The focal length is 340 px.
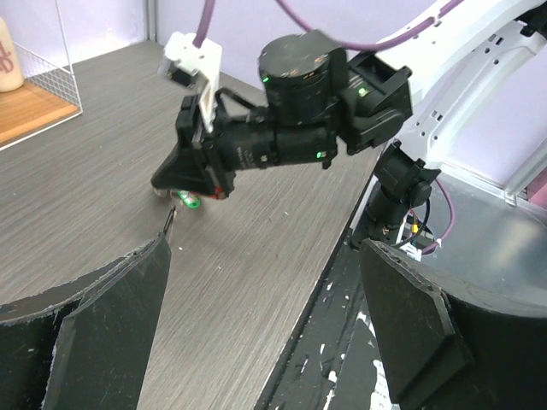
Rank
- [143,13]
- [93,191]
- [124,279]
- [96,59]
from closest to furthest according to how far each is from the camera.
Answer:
[124,279]
[93,191]
[96,59]
[143,13]

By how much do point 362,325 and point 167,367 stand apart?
0.248m

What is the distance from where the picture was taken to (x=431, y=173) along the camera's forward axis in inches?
19.41

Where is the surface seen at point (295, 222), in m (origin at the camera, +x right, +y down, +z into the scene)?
(0.035, 0.026, 0.555)

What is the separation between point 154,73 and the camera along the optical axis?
2.600 ft

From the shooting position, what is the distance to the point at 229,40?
85.1cm

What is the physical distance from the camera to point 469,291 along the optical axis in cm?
8.6

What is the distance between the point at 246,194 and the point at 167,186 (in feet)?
0.656

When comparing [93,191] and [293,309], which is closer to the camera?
[293,309]

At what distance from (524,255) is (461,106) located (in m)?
0.364

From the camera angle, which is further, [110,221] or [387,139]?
[110,221]

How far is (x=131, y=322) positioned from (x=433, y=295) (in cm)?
9.0

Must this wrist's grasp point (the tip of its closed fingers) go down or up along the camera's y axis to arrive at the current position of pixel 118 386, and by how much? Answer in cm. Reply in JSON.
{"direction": "down", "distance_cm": 3.4}

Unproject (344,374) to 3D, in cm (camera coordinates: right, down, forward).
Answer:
(8.3, 19.9, 39.5)

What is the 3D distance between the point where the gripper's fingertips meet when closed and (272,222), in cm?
39.4

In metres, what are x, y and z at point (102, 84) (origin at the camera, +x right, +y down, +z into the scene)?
(-0.370, -0.264, 0.715)

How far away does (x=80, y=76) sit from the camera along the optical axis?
0.718 m

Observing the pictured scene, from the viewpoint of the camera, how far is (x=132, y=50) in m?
0.853

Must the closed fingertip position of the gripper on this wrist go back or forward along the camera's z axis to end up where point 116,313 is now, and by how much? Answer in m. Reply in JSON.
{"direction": "back", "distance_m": 0.053}

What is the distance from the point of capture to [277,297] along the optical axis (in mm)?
450

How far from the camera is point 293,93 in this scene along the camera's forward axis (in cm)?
26.3

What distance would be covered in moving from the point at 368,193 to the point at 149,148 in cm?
41.9

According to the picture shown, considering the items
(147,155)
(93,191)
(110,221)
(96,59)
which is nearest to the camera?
(110,221)

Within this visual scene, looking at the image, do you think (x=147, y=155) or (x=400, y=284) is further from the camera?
(x=147, y=155)

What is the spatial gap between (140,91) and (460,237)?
71.5 centimetres

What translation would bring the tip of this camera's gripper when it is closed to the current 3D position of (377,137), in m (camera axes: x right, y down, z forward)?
(0.103, -0.086, 0.174)

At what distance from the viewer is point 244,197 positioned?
56.9cm
